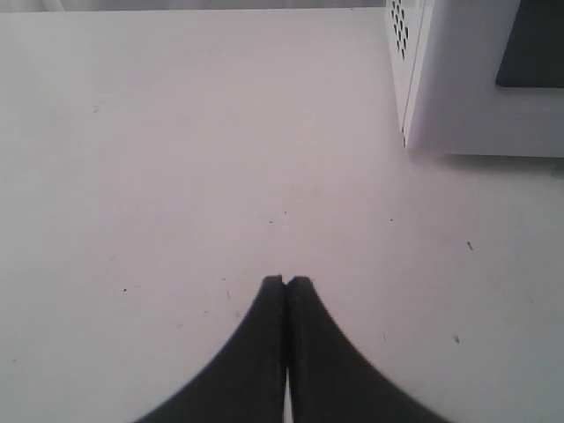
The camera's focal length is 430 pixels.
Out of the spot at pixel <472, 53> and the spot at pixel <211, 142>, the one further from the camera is the spot at pixel <211, 142>.
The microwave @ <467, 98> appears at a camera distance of 301 millimetres.
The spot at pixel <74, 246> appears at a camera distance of 303 millimetres.
